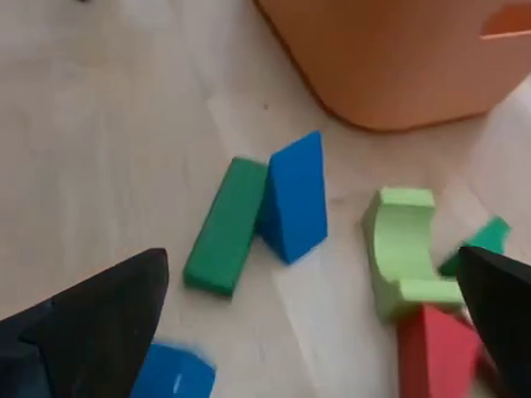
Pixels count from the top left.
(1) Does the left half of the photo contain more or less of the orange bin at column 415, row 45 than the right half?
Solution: Less.
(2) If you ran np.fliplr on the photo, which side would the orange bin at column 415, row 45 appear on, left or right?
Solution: Left.
